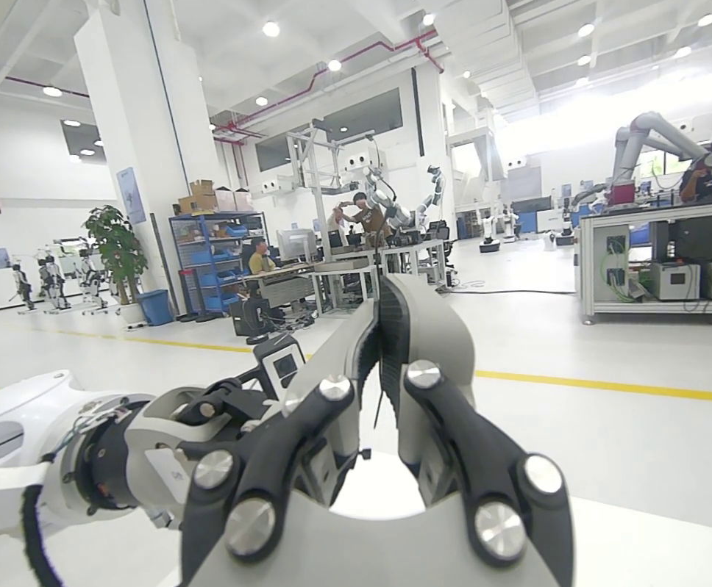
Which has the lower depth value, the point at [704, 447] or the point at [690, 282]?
the point at [704, 447]
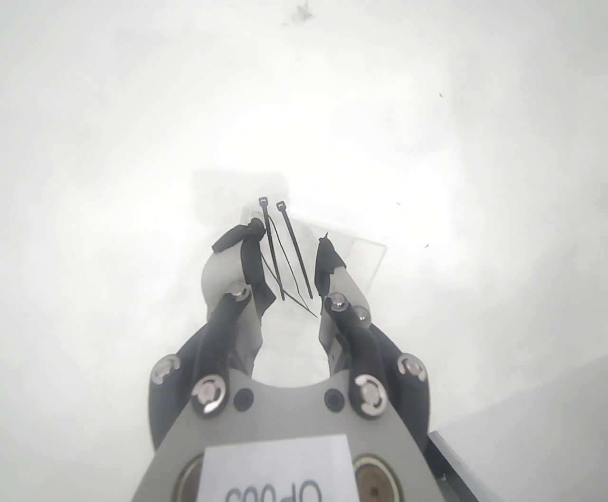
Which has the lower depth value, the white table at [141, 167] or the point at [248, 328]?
the point at [248, 328]
